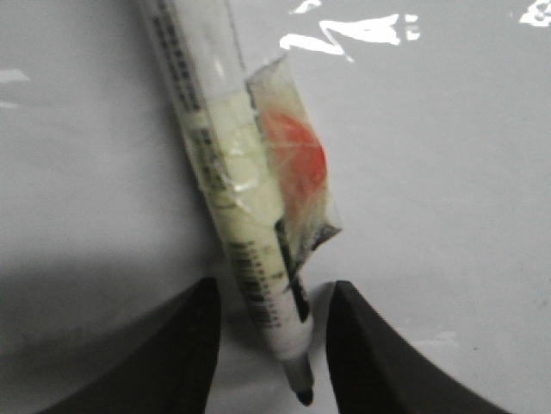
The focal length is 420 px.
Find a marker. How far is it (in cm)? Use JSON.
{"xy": [192, 34], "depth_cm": 7.3}
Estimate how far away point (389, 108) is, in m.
0.106
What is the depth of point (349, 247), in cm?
12.0
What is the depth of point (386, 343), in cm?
8.6
